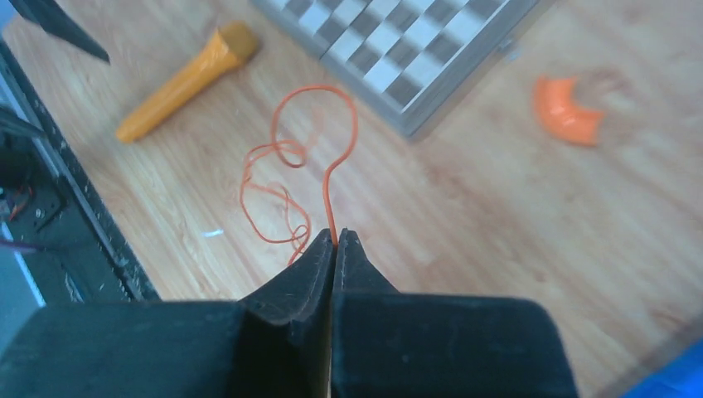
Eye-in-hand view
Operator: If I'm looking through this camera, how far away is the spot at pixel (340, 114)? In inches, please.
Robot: 16.9
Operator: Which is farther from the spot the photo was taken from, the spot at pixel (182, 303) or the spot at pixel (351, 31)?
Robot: spot at pixel (351, 31)
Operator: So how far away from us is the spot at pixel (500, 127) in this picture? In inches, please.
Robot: 14.9
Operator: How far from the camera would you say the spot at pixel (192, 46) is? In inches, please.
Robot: 19.7
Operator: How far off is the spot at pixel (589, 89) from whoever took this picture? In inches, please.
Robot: 14.2
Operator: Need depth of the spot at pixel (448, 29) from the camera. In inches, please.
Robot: 15.0
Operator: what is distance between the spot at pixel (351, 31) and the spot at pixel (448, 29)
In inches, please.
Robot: 4.3
